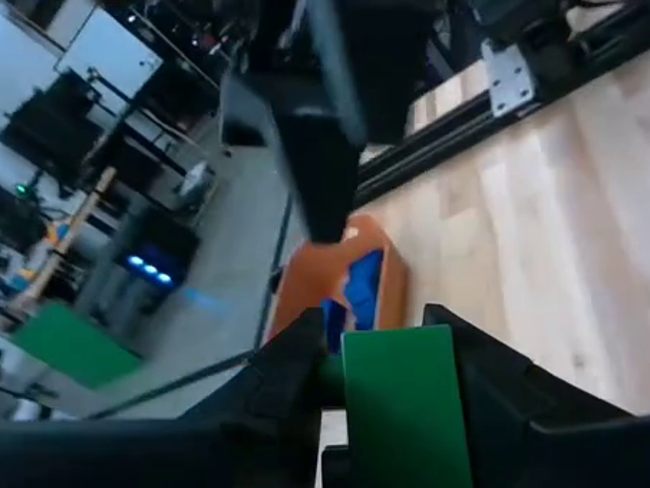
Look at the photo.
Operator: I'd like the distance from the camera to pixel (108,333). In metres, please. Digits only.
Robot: 3.42
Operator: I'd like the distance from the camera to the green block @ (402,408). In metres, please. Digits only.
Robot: 0.08
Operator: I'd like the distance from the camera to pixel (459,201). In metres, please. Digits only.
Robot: 0.56
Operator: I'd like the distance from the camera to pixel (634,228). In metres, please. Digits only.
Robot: 0.38
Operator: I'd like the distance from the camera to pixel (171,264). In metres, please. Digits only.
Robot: 3.79
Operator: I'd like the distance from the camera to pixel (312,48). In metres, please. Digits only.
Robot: 0.18
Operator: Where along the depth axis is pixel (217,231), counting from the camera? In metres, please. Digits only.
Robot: 3.80
